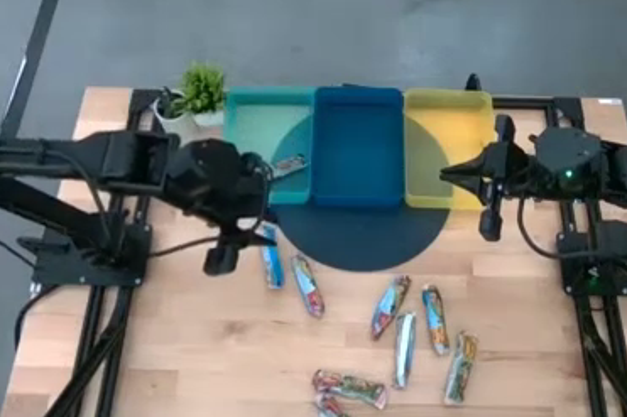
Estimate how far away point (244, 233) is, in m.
0.74
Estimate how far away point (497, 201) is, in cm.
76.2
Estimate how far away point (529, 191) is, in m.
0.74
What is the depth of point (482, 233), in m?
0.74
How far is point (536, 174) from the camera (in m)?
0.73
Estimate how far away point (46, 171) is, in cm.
65.2
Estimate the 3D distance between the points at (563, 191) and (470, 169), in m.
0.14
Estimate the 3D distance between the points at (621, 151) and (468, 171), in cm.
20.6
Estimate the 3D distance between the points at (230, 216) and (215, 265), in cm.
6.7
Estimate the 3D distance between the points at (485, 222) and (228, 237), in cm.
35.3
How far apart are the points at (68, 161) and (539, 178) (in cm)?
60.0
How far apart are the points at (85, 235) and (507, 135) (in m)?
0.69
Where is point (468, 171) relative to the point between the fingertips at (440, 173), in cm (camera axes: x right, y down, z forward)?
4.1, -0.2, -1.4
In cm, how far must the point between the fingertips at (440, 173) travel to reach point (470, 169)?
4.7
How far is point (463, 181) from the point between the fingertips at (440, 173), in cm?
4.7
